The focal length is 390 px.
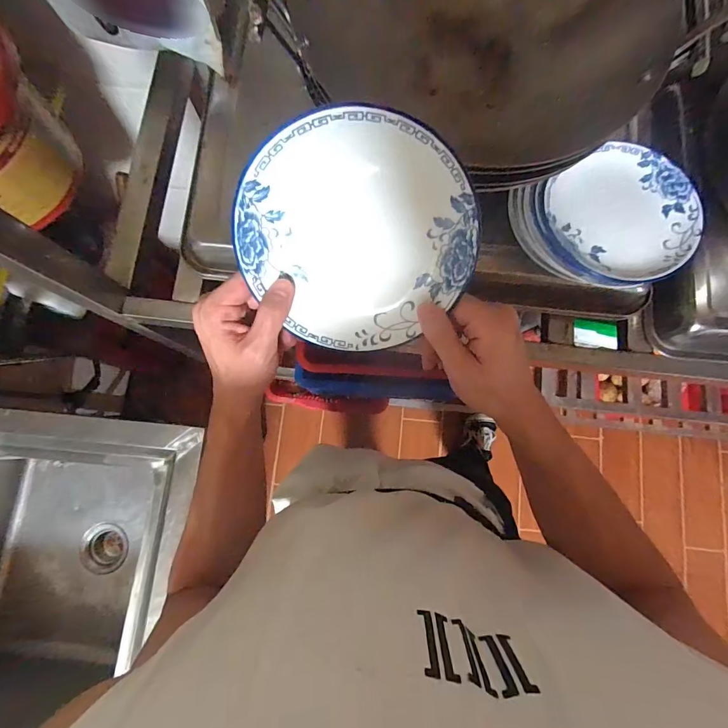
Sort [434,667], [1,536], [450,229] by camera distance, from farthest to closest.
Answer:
[1,536] → [450,229] → [434,667]

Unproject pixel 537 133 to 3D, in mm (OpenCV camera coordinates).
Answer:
(182, -243, 411)

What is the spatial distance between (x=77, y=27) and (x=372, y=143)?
20.55 inches

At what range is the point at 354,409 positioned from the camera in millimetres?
1374

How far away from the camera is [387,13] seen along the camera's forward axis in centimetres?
40.5

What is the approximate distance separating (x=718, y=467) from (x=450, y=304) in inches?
65.76

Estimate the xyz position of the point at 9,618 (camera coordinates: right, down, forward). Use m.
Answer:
(-0.754, 0.540, 0.828)

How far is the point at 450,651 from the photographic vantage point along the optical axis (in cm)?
20.0

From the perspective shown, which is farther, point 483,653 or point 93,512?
point 93,512

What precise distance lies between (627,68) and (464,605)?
45.4 centimetres

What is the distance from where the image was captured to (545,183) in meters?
0.401

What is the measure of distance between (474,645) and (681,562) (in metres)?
1.619

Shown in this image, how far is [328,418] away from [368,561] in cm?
111.2

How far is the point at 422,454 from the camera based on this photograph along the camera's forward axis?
1.413m

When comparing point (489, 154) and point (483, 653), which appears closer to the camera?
point (483, 653)

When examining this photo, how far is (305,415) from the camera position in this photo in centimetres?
140.5

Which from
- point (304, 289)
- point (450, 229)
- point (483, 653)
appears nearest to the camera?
point (483, 653)

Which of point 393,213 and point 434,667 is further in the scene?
point 393,213

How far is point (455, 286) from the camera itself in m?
0.284

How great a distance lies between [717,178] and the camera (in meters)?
0.471

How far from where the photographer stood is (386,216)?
10.85 inches

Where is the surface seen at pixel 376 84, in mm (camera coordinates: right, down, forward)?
(14, -313, 437)

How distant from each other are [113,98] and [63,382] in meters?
0.755
